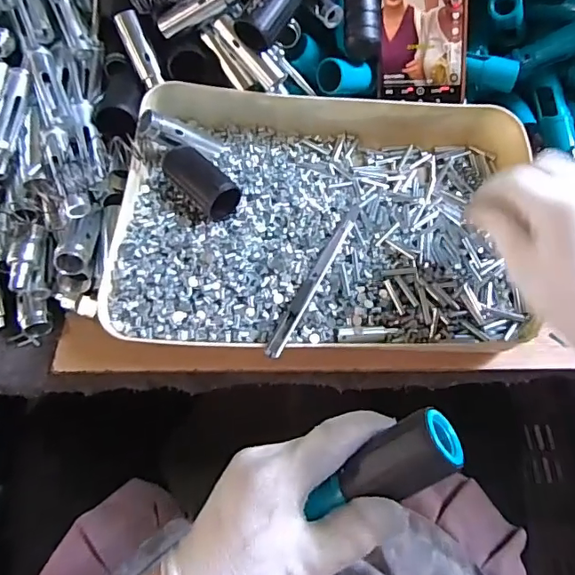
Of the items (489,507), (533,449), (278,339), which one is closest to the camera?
(278,339)

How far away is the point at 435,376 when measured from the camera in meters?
0.41

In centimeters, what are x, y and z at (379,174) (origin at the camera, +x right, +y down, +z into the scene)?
(8.5, -10.5, 44.8)

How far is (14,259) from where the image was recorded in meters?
0.40

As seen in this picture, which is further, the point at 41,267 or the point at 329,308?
the point at 41,267

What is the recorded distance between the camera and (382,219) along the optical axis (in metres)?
0.41

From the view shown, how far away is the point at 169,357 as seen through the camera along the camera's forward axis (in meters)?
0.41

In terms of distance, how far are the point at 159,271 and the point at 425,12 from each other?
1.011 ft

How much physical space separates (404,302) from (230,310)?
0.420ft

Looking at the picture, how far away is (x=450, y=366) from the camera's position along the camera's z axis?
0.39 metres

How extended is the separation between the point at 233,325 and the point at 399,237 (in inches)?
5.79

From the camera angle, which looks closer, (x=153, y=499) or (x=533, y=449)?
(x=153, y=499)

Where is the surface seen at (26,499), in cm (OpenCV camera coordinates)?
(-25.8, 20.7, 55.7)

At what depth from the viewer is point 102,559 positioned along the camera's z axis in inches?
19.88

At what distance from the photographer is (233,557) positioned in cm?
27.0

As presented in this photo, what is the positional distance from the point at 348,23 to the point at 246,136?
5.24 inches

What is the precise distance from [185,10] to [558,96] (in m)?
0.35

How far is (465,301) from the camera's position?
372mm

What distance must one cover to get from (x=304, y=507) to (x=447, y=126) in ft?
1.12

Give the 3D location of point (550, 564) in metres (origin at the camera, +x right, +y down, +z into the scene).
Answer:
(0.317, 0.327, 0.620)

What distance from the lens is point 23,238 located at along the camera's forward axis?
40.8cm

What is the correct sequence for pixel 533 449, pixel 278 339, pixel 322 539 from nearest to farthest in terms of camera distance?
pixel 322 539, pixel 278 339, pixel 533 449

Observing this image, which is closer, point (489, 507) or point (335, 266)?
point (335, 266)
